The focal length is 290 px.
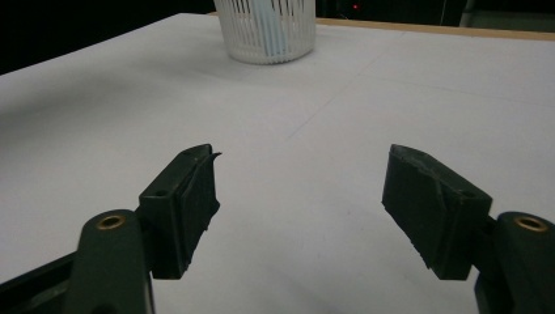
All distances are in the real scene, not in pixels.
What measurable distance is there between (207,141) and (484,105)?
0.234 metres

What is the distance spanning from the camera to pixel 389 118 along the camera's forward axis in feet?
0.778

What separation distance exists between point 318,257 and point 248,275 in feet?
0.126

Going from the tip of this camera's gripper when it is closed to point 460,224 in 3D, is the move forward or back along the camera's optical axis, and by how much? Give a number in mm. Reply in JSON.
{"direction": "back", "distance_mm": 42}

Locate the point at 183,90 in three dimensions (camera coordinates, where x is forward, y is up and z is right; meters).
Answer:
(0.327, 0.076, -0.107)

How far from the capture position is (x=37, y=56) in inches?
22.69

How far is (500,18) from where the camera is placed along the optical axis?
1291 millimetres

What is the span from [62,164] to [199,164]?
0.747 feet

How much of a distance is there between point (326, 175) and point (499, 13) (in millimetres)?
1607

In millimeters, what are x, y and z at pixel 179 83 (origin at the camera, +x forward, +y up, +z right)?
(346, 90, -118)

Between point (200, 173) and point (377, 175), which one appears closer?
point (200, 173)

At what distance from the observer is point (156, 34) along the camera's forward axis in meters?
0.531

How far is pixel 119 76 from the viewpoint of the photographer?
1.273 ft

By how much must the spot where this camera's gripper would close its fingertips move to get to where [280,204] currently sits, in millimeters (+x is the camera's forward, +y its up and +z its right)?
(69, -24, -6)

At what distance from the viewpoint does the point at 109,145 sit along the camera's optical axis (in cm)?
25.7

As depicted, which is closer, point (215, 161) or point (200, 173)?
point (200, 173)

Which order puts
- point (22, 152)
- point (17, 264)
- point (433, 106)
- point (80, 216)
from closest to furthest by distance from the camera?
point (17, 264), point (80, 216), point (433, 106), point (22, 152)

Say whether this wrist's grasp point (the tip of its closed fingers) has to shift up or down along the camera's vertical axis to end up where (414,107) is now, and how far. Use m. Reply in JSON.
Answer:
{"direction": "up", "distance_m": 0.049}

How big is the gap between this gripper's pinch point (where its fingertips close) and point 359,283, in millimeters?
69

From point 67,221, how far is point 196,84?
0.200 metres

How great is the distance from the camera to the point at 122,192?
0.207 metres

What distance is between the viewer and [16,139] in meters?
0.285

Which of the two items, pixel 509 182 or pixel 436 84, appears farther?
pixel 436 84

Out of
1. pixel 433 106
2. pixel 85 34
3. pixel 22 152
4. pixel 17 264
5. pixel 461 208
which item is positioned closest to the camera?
pixel 461 208

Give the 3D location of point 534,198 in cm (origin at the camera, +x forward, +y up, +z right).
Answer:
(16.3, -2.4, 14.8)

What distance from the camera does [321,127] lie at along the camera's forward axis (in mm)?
239

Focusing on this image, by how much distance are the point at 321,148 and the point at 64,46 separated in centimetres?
67.6
